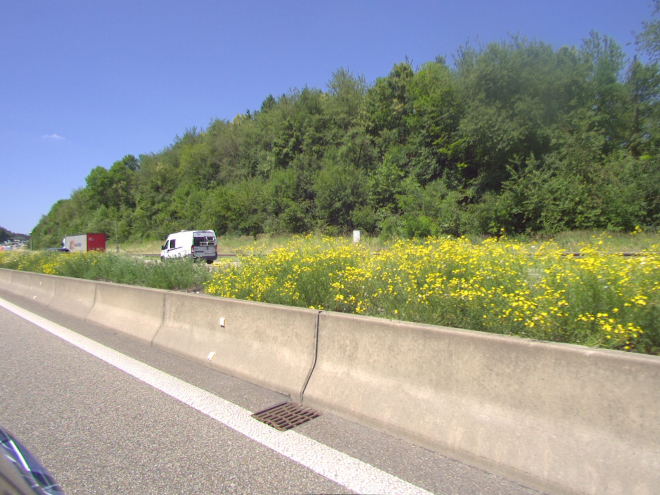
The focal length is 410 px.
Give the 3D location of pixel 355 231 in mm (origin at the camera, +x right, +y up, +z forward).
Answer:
(2526, 1515, 39598)

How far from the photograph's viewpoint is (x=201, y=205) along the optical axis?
64.5 meters

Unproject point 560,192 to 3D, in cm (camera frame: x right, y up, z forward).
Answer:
(1535, 352, 2688)

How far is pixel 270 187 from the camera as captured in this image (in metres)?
55.5

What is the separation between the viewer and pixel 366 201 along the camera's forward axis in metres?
40.6

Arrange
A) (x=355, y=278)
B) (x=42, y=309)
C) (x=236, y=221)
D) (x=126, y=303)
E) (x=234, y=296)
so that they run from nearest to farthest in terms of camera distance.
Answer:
(x=355, y=278)
(x=234, y=296)
(x=126, y=303)
(x=42, y=309)
(x=236, y=221)

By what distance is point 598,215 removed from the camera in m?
26.0

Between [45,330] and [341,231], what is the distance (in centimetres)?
3403

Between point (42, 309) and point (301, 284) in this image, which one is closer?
point (301, 284)

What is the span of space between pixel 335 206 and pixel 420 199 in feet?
26.3

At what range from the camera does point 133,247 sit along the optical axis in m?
72.7

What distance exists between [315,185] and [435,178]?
13.4m

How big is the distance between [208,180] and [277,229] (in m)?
34.3

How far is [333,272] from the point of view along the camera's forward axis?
495 centimetres

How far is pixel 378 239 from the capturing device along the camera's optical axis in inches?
1363

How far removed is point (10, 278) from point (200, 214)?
4462 cm

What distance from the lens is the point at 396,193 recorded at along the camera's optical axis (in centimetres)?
3975

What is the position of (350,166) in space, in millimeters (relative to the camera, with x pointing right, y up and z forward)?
(2144, 8419, 43830)

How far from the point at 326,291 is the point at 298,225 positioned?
129ft

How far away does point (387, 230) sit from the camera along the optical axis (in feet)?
109

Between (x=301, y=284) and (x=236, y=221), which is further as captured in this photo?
(x=236, y=221)

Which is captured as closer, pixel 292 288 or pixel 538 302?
pixel 538 302

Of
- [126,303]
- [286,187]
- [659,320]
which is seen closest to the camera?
[659,320]
